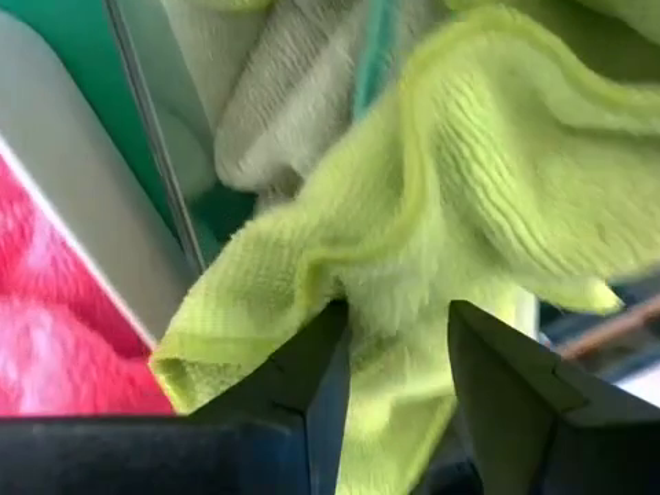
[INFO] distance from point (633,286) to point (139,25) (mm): 272
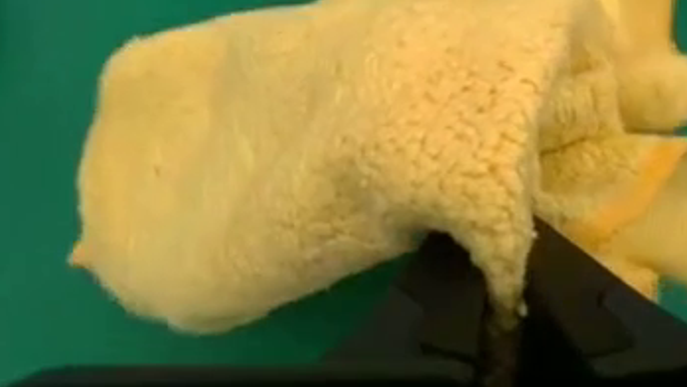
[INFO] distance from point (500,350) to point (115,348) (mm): 172
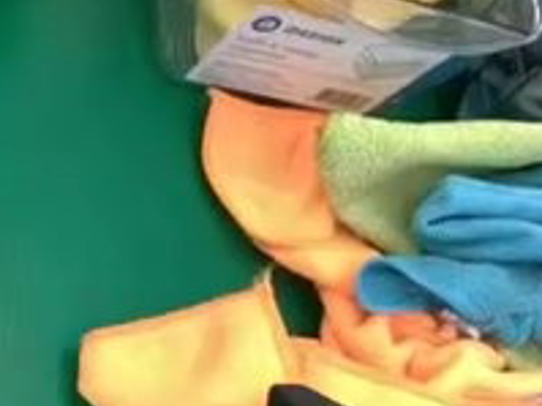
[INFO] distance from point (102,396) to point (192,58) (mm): 174
